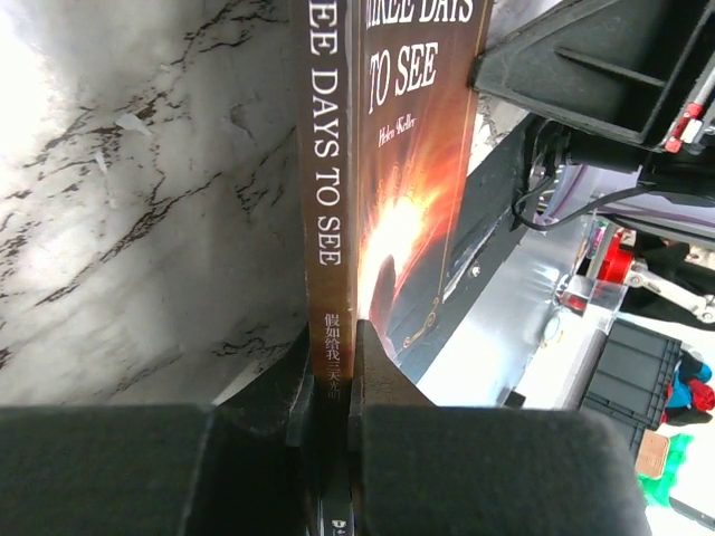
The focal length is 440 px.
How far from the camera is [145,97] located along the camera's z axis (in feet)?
0.286

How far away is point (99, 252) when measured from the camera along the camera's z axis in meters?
0.091

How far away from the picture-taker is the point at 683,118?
7.09 inches

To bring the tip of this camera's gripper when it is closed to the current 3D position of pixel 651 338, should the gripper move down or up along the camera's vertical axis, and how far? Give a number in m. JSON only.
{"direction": "down", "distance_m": 0.349}

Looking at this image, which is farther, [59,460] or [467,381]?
[467,381]

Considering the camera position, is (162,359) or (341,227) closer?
(341,227)

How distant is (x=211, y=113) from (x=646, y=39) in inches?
7.38

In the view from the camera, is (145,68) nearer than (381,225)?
Yes

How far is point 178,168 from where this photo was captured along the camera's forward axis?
0.323ft

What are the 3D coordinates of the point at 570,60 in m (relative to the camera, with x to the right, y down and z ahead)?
(0.088, -0.089, 0.182)

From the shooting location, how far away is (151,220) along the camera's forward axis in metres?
0.098

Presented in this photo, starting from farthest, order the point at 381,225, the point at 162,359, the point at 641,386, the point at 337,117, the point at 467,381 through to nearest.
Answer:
the point at 641,386
the point at 467,381
the point at 381,225
the point at 162,359
the point at 337,117

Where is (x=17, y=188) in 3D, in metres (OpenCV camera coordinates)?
(-0.060, -0.015, 0.075)

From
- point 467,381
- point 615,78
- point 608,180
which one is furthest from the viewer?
point 608,180

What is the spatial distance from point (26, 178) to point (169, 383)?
0.064m

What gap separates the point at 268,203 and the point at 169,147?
35 mm

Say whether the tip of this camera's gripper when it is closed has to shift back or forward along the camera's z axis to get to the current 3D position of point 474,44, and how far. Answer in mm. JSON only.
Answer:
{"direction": "forward", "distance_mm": 23}

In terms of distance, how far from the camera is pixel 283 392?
0.084m

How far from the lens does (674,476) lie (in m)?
1.973

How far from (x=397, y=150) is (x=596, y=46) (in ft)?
0.379

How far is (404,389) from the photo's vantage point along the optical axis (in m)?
0.086

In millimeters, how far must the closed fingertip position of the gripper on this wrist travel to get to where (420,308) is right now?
88

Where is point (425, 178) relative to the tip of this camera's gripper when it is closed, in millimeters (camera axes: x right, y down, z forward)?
(31, -55, 17)

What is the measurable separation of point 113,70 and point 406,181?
0.092m

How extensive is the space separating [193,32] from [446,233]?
156mm

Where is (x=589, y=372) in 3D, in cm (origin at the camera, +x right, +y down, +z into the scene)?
(123.6, 53.7, 235.6)

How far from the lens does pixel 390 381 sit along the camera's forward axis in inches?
3.56
